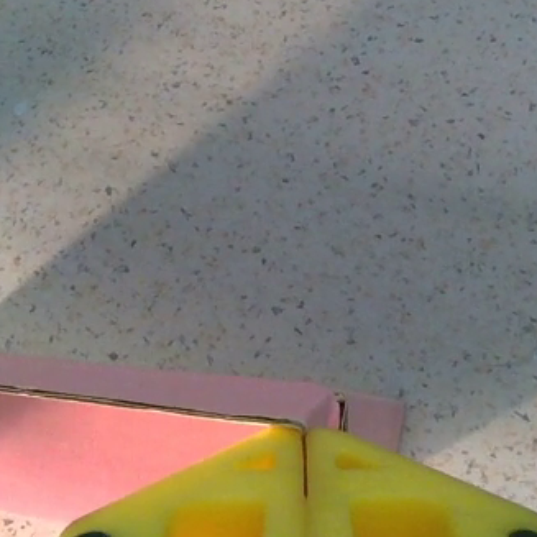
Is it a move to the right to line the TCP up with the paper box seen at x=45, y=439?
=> no
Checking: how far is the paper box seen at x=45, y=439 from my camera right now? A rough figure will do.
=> 0.11 metres
